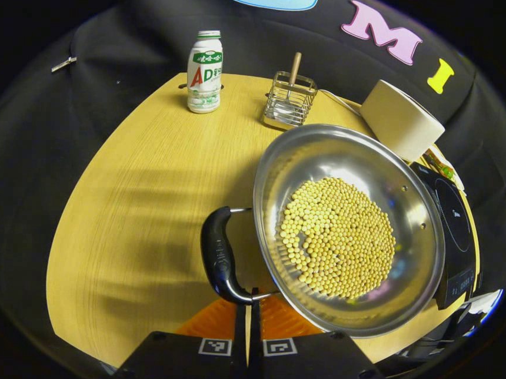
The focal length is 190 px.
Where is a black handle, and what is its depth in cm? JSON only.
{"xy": [217, 257], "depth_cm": 11.3}
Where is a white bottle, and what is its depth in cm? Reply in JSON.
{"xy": [202, 84], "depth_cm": 24.8}
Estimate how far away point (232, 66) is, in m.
0.46
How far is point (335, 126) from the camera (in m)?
0.23
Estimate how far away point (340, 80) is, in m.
0.47
